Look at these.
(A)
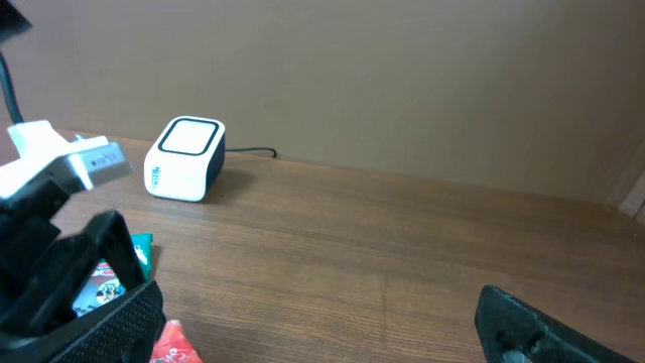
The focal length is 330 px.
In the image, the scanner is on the left.
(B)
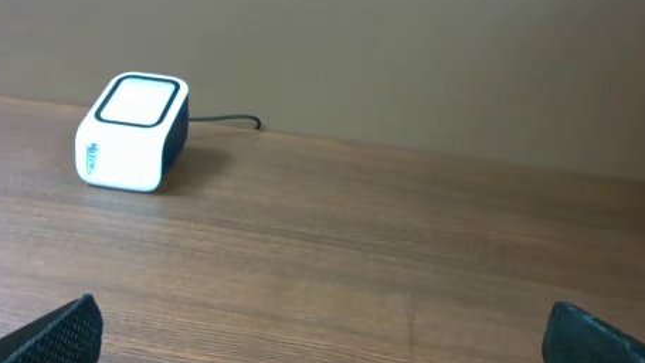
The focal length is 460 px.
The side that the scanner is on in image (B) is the left.
